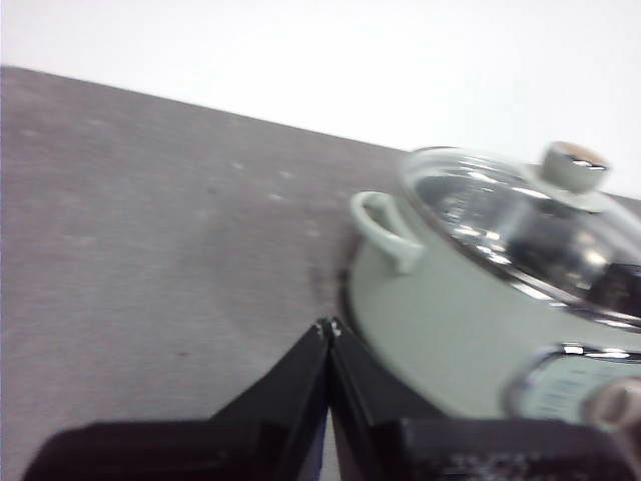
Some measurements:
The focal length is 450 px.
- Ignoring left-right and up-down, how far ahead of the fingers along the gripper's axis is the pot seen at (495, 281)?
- 13.7cm
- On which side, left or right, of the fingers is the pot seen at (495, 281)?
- Right
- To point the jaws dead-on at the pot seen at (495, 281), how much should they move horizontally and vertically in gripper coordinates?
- Right 10.2cm / down 4.8cm
